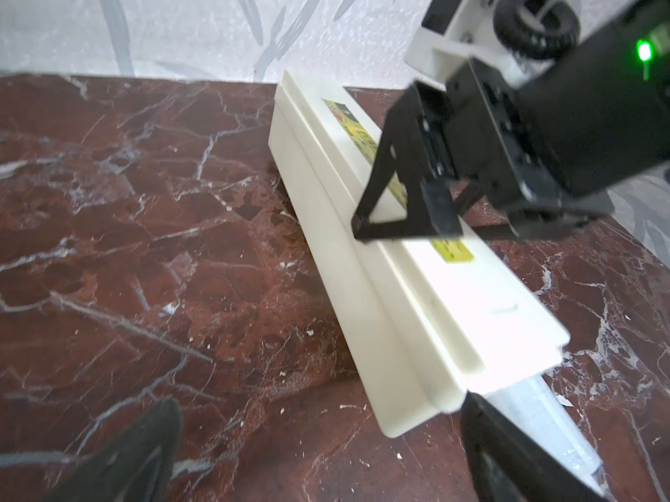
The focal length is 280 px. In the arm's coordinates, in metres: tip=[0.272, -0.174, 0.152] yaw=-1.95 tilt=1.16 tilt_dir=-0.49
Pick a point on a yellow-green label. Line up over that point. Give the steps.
Yellow-green label: pixel (450, 248)
Where the gripper would land: (272, 452)
Error right in the image ≈ 0.088 m
Error up in the image ≈ 0.090 m
Image right, in the arm's axes = (cos(yaw), sin(yaw)) = (cos(-1.95), sin(-1.95)) = (-0.370, -0.929)
Image up, in the arm's axes = (-sin(yaw), cos(yaw)) = (0.929, -0.370)
Move = error right × image right + error up × image up = 0.088 × (-0.370, -0.929) + 0.090 × (0.929, -0.370) = (0.051, -0.115) m
Goal = tip + move = (0.272, -0.174) + (0.051, -0.115) = (0.323, -0.289) m
Length of the move = √(0.051² + (-0.115)²) = 0.126 m
Lined up before moving (within 0.02 m)? 0.126 ≥ 0.02, so no
